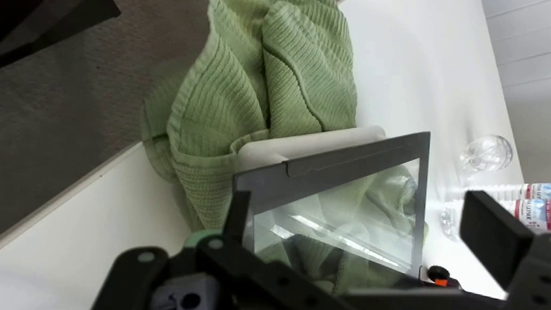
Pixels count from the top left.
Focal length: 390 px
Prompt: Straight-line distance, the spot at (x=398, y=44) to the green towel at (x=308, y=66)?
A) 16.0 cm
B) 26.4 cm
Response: B)

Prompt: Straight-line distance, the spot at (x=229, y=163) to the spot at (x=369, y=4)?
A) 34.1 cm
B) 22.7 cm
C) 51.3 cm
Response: A)

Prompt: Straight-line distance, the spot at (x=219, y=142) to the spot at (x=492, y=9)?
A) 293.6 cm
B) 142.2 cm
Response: B)

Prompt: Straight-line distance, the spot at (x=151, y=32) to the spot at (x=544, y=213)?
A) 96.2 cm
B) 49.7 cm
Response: A)

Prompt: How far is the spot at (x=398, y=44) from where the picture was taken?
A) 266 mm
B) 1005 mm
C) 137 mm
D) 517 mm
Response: D)

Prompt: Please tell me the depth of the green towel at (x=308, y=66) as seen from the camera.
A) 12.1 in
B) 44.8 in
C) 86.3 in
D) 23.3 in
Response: A)

